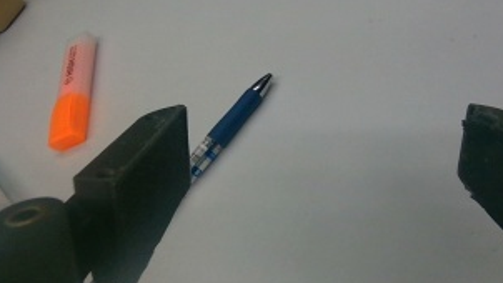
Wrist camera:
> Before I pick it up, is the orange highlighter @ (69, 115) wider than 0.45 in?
Yes
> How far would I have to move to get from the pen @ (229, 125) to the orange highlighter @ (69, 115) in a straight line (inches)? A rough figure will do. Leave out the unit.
5
